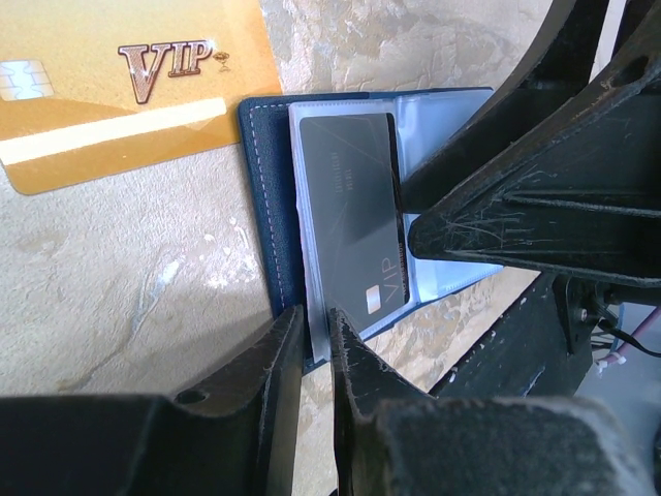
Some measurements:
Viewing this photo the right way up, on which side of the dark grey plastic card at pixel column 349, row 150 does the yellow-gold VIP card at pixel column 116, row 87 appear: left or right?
left
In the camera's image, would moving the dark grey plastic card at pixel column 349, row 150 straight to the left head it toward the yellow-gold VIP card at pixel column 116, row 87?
yes
